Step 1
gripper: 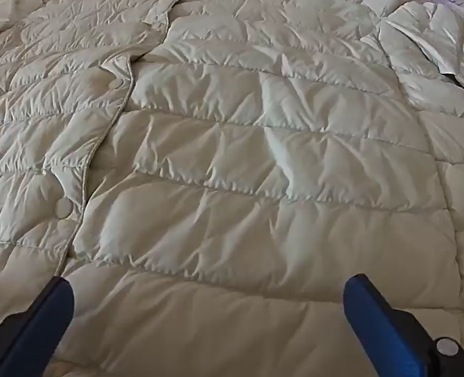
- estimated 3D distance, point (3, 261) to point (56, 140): 7.9 centimetres
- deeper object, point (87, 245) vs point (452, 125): point (452, 125)
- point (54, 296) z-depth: 9.0 centimetres
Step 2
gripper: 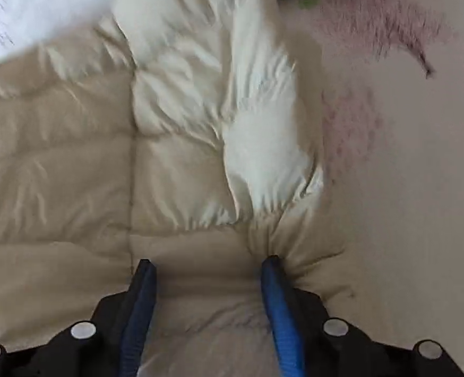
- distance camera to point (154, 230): 13.3 centimetres
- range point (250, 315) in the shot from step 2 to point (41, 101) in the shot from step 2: 16.6 centimetres
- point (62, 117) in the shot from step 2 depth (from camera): 16.2 centimetres
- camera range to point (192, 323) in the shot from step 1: 12.2 centimetres
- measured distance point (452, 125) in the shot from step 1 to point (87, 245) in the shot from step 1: 24.4 centimetres
